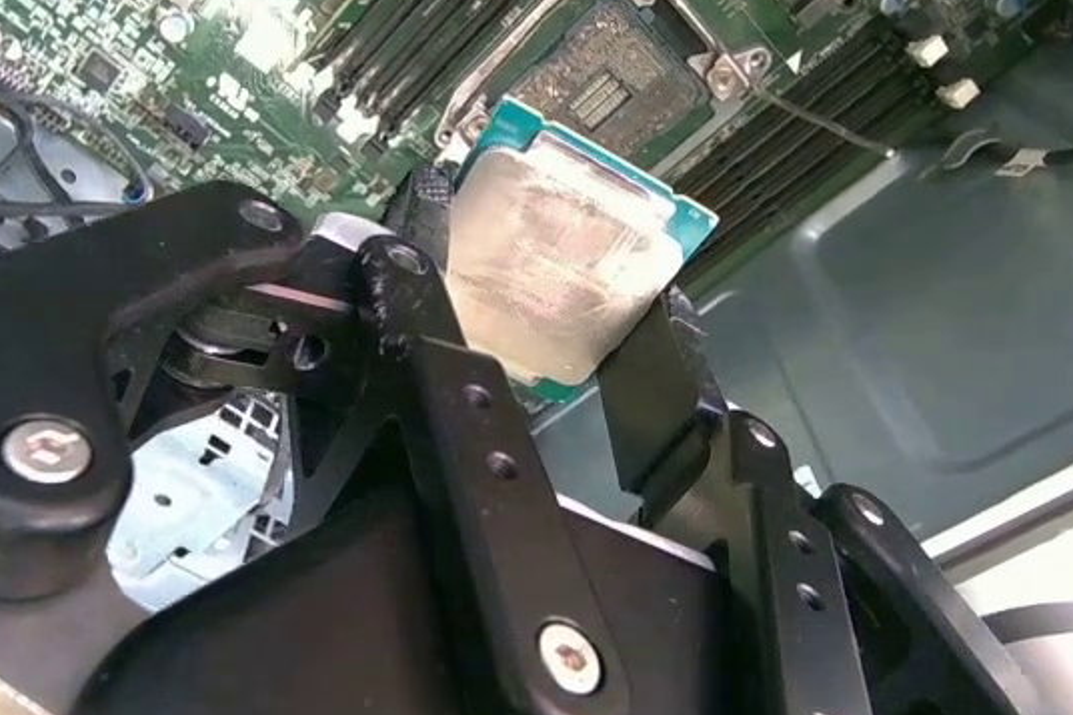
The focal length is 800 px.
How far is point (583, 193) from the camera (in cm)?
13.5
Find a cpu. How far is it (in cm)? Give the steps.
Pixel: (553, 267)
Endpoints: (453, 200), (645, 313)
Apparent size = sqrt((645 - 453)^2 + (313 - 200)^2) = 223 px
Real size: about 4.1 cm
Distance from the camera = focal length * real size / apparent size = 800 * 4.1 / 223 = 14.7 cm
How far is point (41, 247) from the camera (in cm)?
7.9
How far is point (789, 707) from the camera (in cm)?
6.8
